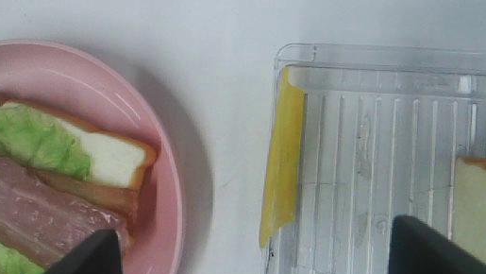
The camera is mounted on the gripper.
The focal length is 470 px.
<question>How far forward, along the gripper's axis, is the plate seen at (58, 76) from the tips of the jaws? (in cm)</question>
<answer>19.6 centimetres.</answer>
<question>In the left-right direction, how far is the plate from the fingers? (in cm)</question>
<answer>11.5 centimetres to the left.</answer>
